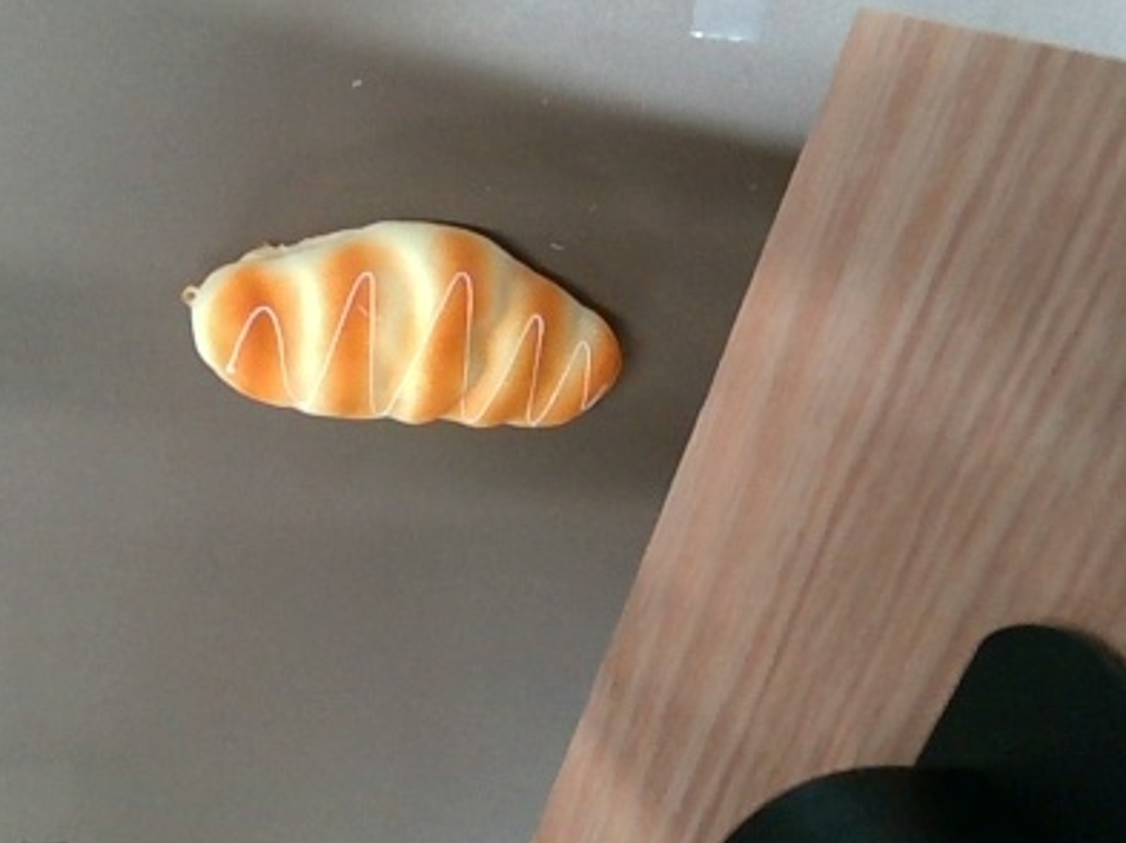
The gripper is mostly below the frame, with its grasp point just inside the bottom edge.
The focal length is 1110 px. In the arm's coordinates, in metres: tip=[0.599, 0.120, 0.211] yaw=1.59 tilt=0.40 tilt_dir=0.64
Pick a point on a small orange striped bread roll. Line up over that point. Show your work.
Small orange striped bread roll: pixel (388, 319)
Where the gripper would land: (276, 344)
Error right in the image ≈ 0.032 m
Error up in the image ≈ 0.005 m
Image right, in the arm's axes = (cos(yaw), sin(yaw)) = (cos(1.59), sin(1.59)) = (-0.019, 1.000)
Image up, in the arm's axes = (-sin(yaw), cos(yaw)) = (-1.000, -0.019)
Move = error right × image right + error up × image up = 0.032 × (-0.019, 1.000) + 0.005 × (-1.000, -0.019) = (-0.006, 0.032) m
New position = tip + move = (0.599, 0.120) + (-0.006, 0.032) = (0.593, 0.152) m
Length of the move = √((-0.006)² + 0.032²) = 0.033 m
Already lined up (within 0.02 m)? 0.033 ≥ 0.02, so no
